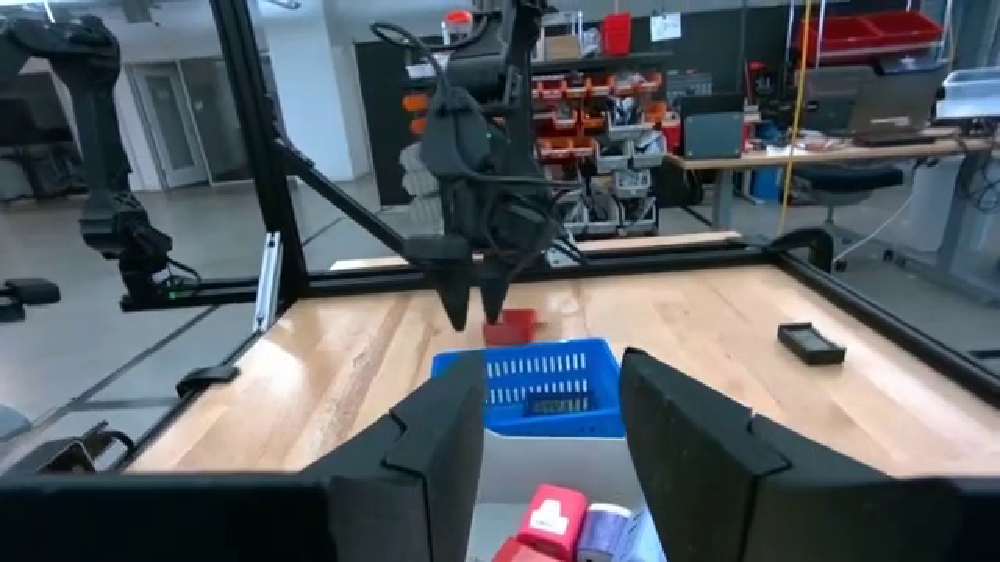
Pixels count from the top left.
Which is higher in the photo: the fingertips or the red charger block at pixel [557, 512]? the fingertips
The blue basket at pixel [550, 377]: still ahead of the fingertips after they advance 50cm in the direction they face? no
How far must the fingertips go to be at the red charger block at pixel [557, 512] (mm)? 221mm
